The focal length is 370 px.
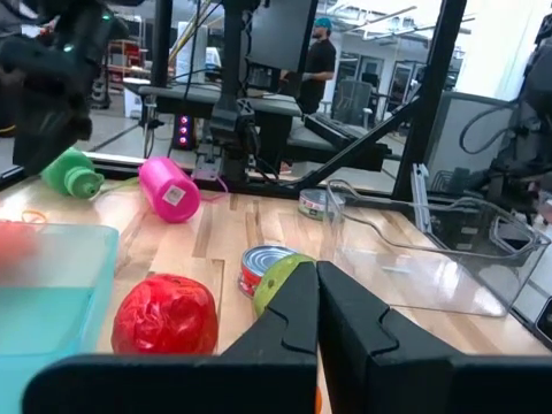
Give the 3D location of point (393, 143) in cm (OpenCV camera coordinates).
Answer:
(36.2, -19.5, 113.7)

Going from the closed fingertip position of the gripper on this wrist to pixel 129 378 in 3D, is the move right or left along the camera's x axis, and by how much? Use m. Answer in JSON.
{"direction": "left", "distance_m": 0.026}

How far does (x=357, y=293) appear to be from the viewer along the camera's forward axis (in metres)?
0.082

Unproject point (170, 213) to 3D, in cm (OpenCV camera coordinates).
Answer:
(-15.8, 1.0, 56.3)

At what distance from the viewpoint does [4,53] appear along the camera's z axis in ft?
1.078

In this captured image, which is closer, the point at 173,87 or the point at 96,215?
the point at 96,215

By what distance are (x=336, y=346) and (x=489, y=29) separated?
467.7 cm

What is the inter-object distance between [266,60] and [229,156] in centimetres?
54.4

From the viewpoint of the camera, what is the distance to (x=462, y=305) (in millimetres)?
444

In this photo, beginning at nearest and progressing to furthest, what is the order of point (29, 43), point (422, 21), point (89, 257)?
point (29, 43) → point (89, 257) → point (422, 21)

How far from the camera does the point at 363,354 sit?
62 millimetres

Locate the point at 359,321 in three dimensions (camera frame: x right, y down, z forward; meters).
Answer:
(0.016, 0.022, 0.069)

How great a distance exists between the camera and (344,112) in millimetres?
4179

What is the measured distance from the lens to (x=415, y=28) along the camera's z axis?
4.086 m

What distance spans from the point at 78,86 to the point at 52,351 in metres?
0.251

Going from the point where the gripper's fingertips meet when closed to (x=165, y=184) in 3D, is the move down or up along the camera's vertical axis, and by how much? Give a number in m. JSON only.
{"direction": "up", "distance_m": 0.053}

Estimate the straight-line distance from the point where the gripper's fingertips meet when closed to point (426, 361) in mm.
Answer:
67

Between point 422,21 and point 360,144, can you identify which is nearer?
point 360,144

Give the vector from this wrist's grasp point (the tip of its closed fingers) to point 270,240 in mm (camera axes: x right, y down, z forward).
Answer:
(-20, 31, 458)

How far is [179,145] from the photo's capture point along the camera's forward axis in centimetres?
108.3

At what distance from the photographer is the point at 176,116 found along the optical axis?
42.94 inches

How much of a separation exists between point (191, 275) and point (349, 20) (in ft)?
14.676

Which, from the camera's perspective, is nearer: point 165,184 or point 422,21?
point 165,184

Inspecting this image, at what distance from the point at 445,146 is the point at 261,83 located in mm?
1307

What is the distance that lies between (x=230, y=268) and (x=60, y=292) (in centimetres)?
18.8

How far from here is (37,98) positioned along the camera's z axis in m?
0.371

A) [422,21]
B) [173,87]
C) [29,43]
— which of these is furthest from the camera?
[422,21]
